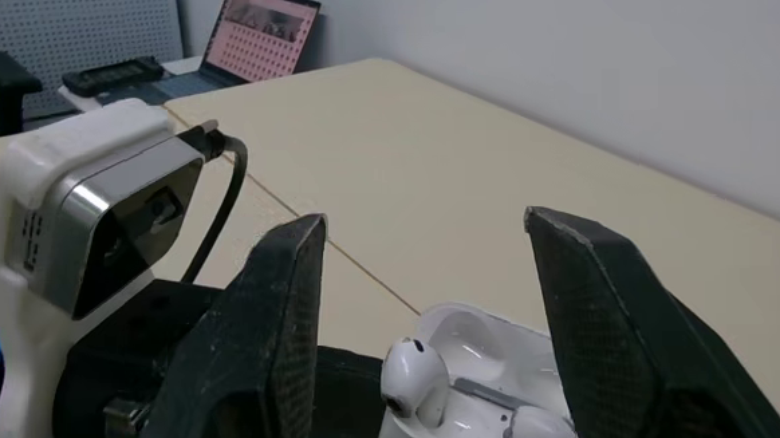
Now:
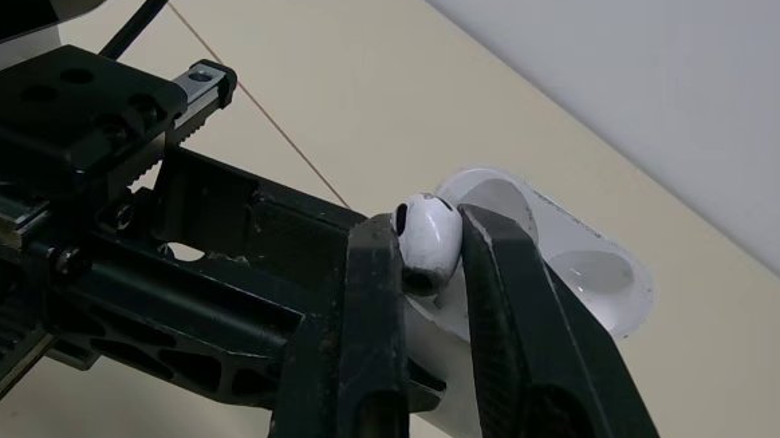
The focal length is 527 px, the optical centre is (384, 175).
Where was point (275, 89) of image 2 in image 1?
[345, 218]
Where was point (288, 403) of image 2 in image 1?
on the gripper
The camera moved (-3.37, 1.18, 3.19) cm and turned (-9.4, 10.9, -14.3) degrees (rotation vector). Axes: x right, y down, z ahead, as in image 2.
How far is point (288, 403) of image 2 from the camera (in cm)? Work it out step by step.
Match in image 1: it moves with the camera, so can't triangulate
Depth ≈ 6.0 cm
